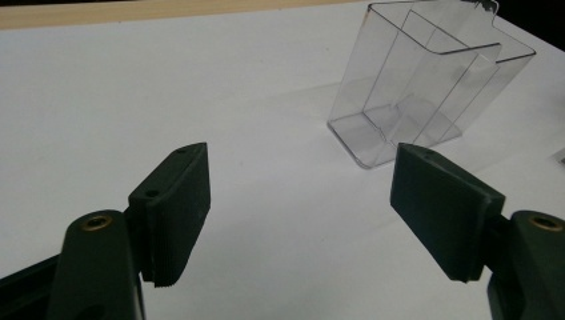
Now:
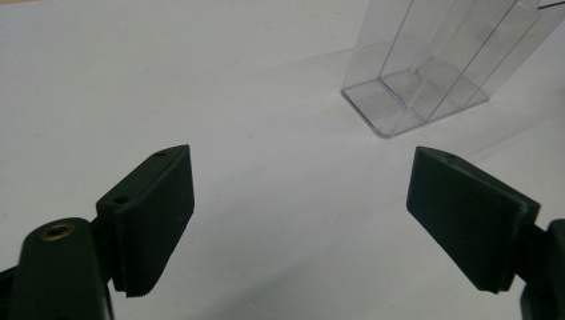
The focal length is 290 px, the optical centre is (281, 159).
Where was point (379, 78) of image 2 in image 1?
[362, 111]
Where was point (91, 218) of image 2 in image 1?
hidden
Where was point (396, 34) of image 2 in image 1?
[378, 71]
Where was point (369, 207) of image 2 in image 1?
[352, 235]
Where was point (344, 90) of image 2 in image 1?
[330, 122]
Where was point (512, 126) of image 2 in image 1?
[484, 159]
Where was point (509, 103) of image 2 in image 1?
[481, 137]
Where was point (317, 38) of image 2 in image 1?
[304, 70]
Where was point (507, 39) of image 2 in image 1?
[476, 81]
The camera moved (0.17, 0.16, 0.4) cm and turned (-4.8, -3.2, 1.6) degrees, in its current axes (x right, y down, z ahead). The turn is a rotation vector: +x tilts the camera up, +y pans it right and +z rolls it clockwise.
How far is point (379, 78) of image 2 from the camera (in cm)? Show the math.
Same point in image 1: (362, 111)
Lens distortion: small
Corrected for the turn = (362, 111) rotated by (4.8, 3.2, -1.6) degrees = (380, 82)
Shift in y = 82 - 78 = 4 px, too small to triangulate
Depth ≈ 19.4 cm
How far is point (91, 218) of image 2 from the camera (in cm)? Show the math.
Same point in image 1: hidden, so can't triangulate
Depth ≈ 15.3 cm
